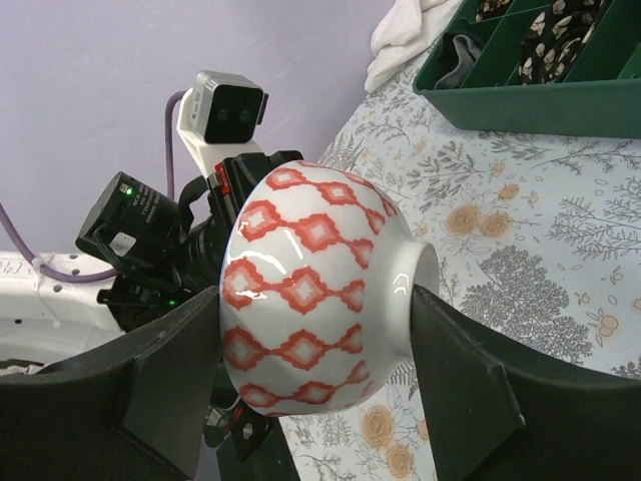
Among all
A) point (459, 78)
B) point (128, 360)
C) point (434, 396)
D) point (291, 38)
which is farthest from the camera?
point (291, 38)

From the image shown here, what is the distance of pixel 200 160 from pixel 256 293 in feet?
0.522

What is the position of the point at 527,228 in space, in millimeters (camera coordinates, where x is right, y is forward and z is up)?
(198, 376, 15)

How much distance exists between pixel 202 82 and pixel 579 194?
0.333m

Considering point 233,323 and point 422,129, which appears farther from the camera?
point 422,129

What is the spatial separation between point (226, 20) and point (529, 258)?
58.4 centimetres

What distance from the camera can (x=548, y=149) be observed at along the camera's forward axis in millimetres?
399

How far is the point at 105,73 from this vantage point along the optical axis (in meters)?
0.609

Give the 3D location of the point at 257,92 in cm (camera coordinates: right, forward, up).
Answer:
(-4.3, 26.6, 10.3)

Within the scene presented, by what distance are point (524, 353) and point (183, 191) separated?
25.1cm

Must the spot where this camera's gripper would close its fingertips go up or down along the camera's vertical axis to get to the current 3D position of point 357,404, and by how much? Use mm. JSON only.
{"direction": "down", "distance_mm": 43}

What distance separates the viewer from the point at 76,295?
333 mm

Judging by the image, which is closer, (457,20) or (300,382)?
(300,382)

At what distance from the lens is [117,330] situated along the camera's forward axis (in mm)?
355

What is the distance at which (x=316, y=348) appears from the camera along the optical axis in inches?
5.09

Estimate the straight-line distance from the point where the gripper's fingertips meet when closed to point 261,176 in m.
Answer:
0.119

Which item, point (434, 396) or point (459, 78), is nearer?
point (434, 396)

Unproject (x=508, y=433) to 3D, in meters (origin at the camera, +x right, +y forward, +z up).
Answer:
(0.034, 0.070, -0.034)

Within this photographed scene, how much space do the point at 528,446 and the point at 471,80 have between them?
455mm

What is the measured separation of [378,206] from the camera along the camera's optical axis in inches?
5.90

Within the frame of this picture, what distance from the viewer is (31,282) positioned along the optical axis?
0.338 meters

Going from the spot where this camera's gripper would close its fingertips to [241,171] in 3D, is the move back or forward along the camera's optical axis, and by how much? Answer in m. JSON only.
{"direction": "forward", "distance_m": 0.094}

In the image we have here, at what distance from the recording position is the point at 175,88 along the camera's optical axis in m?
0.656

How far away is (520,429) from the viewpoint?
0.215 ft

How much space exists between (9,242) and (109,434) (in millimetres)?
711

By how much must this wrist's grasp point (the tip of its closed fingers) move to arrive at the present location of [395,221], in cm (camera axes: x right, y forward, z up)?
(3.0, 0.4, 2.8)

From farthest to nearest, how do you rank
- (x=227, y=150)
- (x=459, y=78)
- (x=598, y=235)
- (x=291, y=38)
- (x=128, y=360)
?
(x=291, y=38) → (x=459, y=78) → (x=598, y=235) → (x=227, y=150) → (x=128, y=360)
